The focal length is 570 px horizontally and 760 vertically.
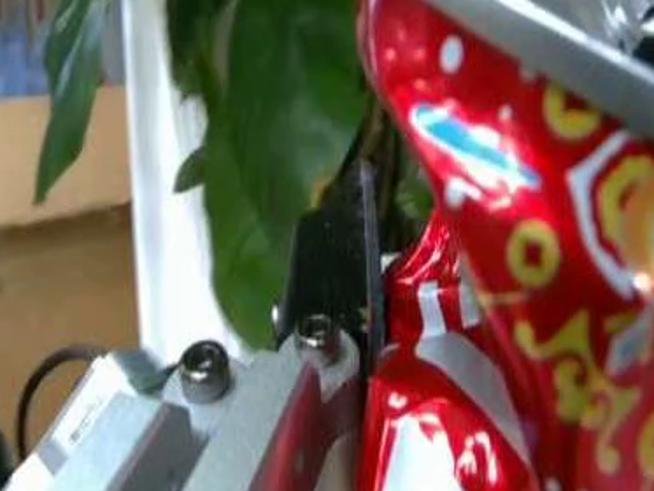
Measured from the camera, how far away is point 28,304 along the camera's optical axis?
105.6cm

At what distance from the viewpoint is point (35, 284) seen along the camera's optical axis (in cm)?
105.7

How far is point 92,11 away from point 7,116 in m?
0.566

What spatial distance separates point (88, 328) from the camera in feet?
3.662

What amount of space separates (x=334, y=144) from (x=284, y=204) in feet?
0.228

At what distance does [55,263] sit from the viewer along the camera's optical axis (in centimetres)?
107.0

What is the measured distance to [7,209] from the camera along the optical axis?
0.968 m

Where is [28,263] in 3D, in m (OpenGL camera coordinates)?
(-0.532, -0.023, -1.047)

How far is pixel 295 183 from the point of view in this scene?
1.396 feet

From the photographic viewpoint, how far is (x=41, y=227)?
3.424 ft

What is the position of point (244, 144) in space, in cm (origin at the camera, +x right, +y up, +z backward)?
(-7.3, 6.8, -51.1)

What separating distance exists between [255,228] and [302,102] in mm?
127

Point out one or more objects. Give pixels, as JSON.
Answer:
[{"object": "can", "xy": [591, 281]}]

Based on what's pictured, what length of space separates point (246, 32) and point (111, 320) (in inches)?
30.23

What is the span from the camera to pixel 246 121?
50.2cm
